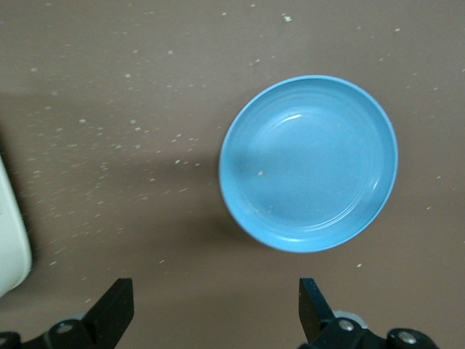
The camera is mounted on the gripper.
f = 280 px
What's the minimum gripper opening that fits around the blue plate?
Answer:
196 mm
